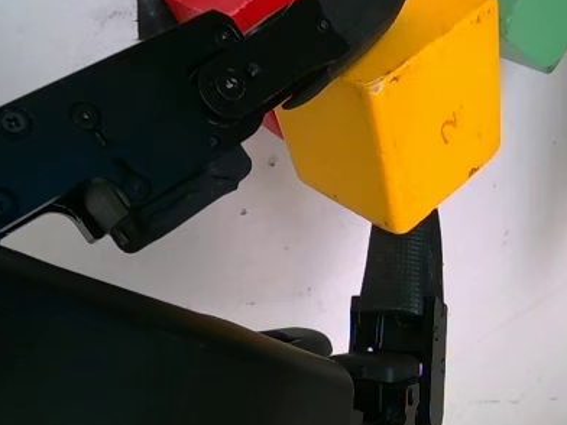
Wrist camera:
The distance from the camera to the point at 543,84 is 334 mm.
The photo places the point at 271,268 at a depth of 286 mm.
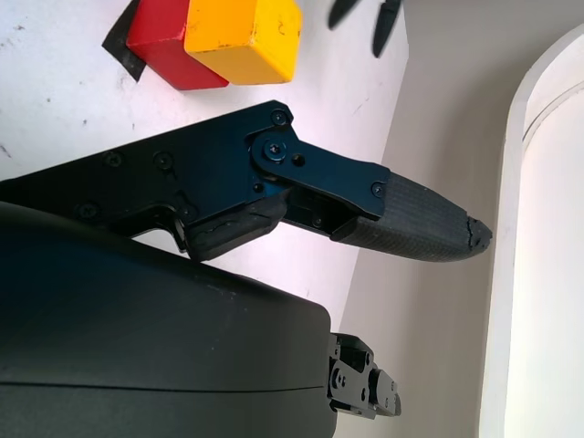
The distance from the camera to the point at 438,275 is 895 mm.
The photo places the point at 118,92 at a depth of 224 mm.
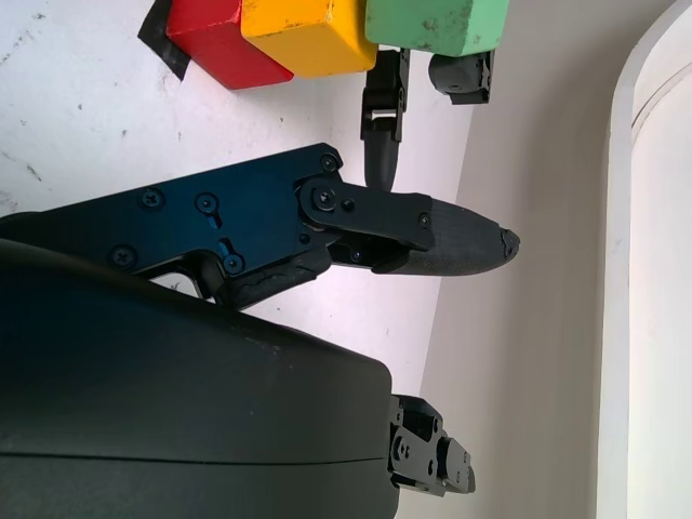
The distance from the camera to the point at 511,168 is 1015 mm.
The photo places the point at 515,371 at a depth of 852 mm.
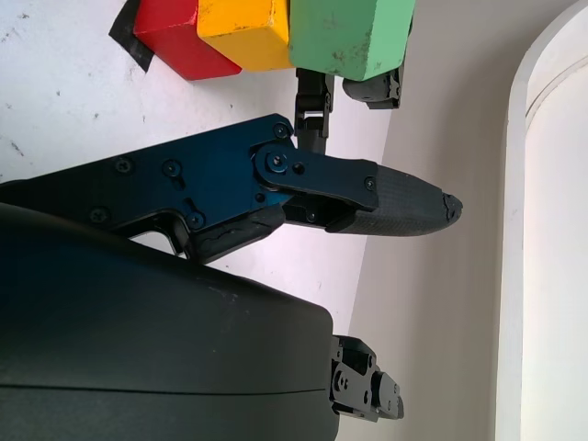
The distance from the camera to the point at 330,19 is 183 mm.
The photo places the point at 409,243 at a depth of 942 mm.
